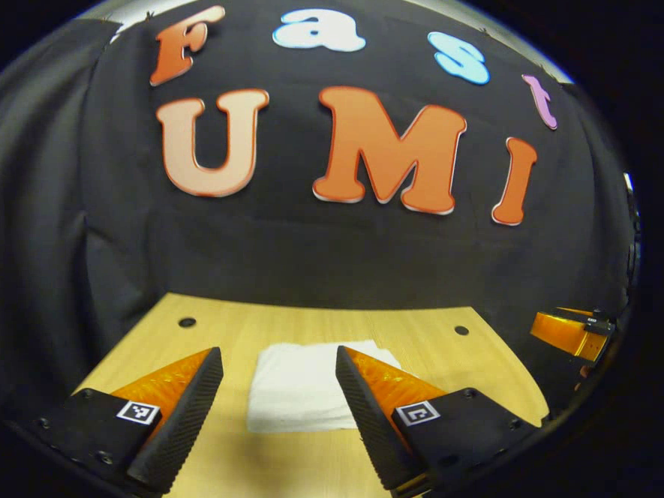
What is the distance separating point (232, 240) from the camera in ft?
1.896

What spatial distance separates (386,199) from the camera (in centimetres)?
54.8

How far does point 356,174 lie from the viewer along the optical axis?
514 mm

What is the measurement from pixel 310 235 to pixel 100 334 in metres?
0.809

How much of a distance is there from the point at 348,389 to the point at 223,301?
644 mm

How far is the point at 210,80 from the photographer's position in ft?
1.242

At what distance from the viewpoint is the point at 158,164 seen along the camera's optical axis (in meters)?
0.464

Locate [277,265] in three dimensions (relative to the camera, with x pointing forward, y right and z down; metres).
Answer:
(0.619, -0.141, 0.049)

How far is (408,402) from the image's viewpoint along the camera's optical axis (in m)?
0.077

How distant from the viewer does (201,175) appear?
490mm

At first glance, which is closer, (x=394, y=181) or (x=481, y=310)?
(x=394, y=181)

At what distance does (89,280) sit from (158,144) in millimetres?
528

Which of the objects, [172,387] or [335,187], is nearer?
[172,387]

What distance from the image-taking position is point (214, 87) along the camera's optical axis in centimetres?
39.1

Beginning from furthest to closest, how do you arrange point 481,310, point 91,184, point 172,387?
point 481,310
point 91,184
point 172,387

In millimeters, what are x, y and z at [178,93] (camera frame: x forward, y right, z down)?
(374, -341, -441)

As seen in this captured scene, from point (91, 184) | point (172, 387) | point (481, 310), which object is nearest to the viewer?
point (172, 387)

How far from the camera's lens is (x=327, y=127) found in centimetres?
46.9

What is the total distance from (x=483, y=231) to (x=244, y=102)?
0.710 meters

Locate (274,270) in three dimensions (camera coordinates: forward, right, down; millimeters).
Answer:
(625, -151, 65)

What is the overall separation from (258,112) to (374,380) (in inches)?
22.08

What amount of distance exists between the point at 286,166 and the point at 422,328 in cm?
59.4

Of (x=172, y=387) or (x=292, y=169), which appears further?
(x=292, y=169)
